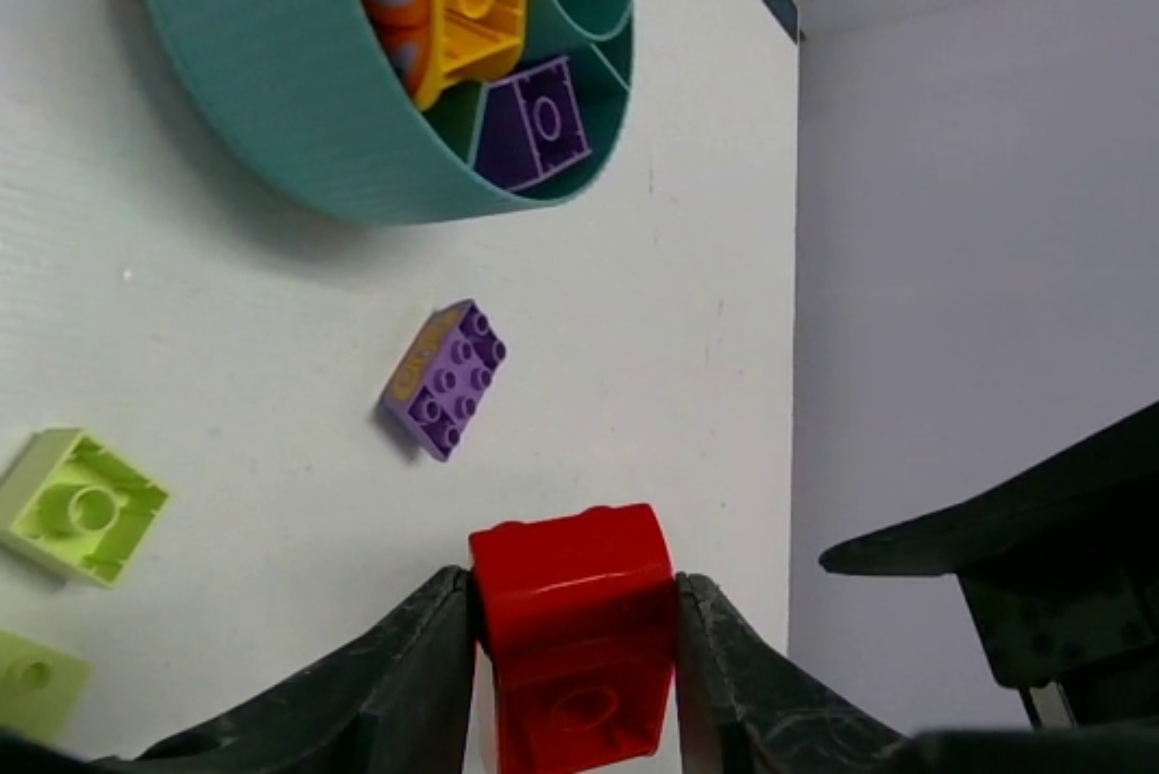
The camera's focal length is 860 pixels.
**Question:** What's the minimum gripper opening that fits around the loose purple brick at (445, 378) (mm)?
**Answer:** 36 mm.

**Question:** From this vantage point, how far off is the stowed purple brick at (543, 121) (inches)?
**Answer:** 11.0 in.

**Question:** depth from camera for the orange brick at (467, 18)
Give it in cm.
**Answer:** 21.1 cm.

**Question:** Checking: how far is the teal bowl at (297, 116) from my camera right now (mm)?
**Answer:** 233 mm.

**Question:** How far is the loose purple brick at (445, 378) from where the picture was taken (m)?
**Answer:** 0.345 m.

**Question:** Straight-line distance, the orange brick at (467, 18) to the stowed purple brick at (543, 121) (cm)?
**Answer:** 7.1 cm.

